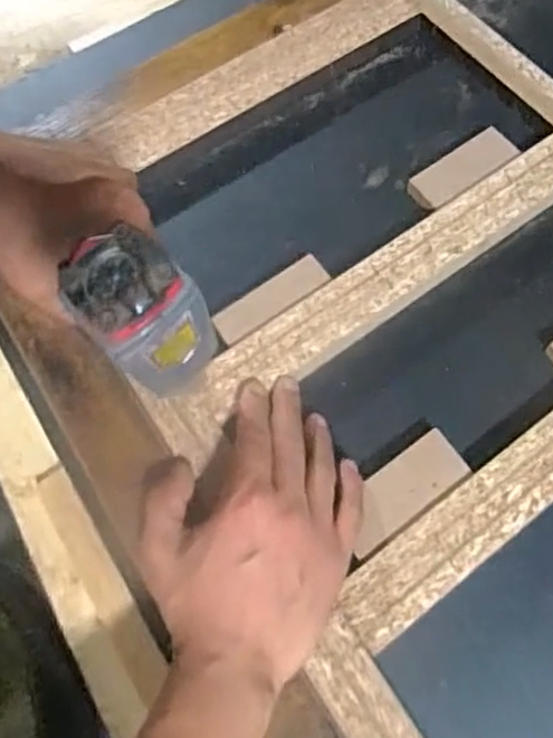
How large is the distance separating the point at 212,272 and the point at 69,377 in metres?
0.111

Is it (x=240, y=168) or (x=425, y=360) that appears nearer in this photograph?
(x=425, y=360)

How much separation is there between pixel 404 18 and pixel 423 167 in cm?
14.2

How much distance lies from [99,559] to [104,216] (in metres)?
0.214

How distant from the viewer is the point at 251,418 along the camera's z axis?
435 millimetres

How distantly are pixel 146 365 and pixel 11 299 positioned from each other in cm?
19.0

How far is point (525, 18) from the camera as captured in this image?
0.563 metres

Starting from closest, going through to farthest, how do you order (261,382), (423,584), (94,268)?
1. (94,268)
2. (423,584)
3. (261,382)

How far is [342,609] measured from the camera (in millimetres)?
411

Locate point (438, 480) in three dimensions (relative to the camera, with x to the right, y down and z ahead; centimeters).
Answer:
(9.2, 6.0, 42.8)

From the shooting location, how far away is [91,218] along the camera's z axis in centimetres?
34.4

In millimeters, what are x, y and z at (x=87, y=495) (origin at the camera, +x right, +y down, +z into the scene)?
(-111, 71, 471)

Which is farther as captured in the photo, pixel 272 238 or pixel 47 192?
pixel 272 238

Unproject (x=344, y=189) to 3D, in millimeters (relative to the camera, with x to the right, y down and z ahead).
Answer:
(50, -131, 522)

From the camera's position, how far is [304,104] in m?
0.548

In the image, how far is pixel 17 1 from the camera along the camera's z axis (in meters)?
0.645

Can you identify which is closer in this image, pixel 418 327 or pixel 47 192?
pixel 47 192

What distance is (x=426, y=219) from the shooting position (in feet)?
1.590

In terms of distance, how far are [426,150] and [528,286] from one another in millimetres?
129

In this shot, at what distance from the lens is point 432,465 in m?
0.432

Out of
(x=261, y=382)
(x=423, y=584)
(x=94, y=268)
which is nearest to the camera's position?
(x=94, y=268)

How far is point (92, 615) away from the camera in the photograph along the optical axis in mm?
458

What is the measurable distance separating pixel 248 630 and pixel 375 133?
348 mm
